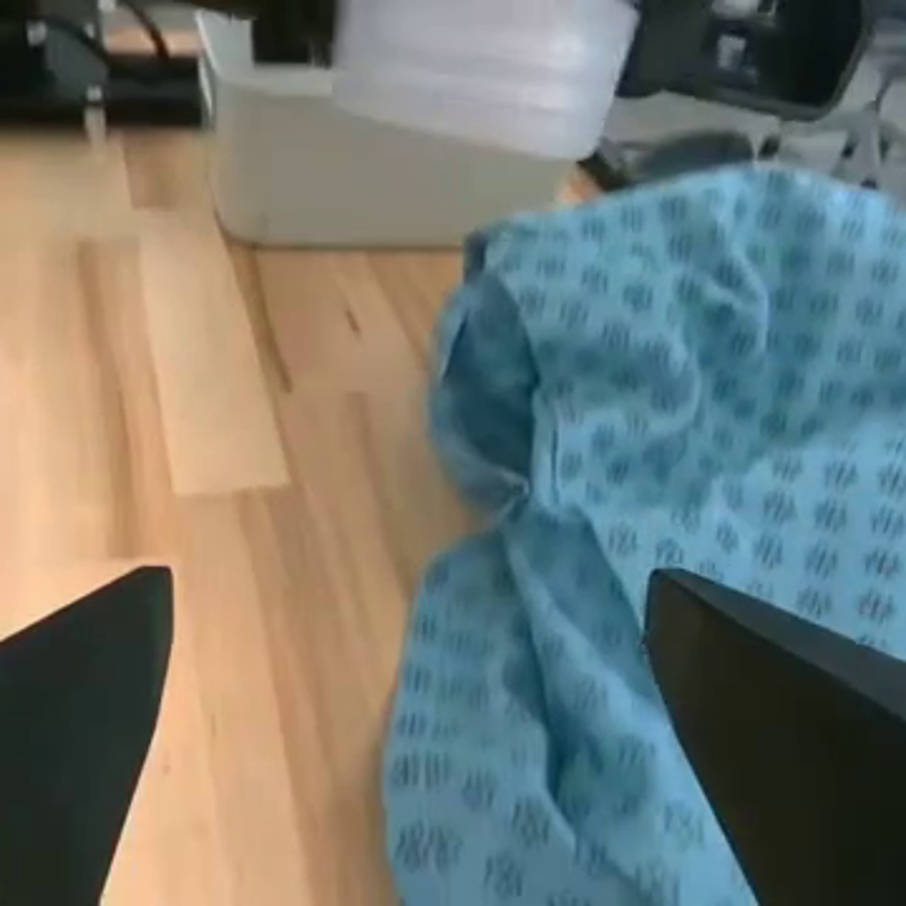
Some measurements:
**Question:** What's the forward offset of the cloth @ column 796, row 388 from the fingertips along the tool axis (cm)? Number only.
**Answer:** 18.9

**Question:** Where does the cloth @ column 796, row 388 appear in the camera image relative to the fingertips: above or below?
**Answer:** above

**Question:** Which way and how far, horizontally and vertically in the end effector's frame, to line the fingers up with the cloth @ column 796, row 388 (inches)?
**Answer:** 6.0 right, 0.9 down

